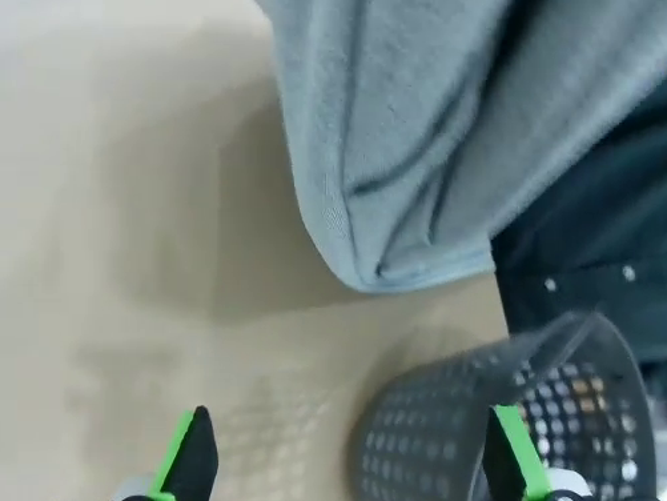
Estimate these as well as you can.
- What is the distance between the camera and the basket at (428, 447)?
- roughly 31.1 cm
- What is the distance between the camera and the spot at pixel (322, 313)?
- roughly 45.8 cm
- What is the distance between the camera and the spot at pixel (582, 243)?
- roughly 49.1 cm
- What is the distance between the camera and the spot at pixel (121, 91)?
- roughly 41.9 cm
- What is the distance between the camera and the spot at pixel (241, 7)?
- roughly 50.1 cm
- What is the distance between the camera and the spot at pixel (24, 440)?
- roughly 31.4 cm
